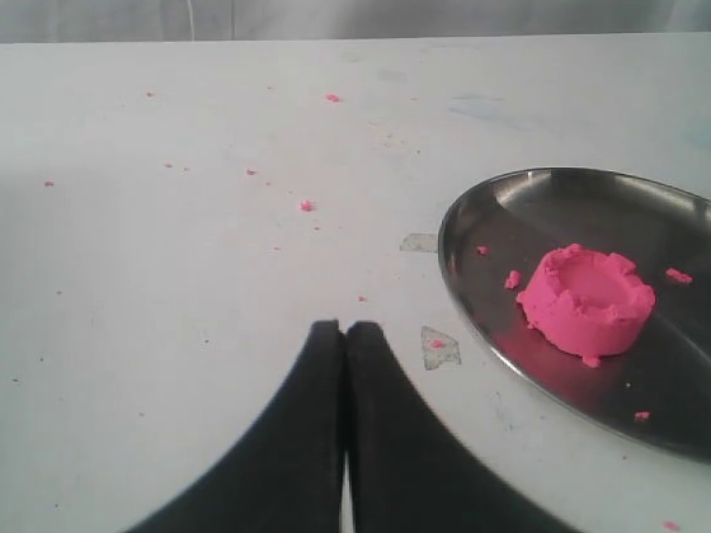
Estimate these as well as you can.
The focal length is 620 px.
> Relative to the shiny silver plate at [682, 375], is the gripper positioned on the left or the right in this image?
Left
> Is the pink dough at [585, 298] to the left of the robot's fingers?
No
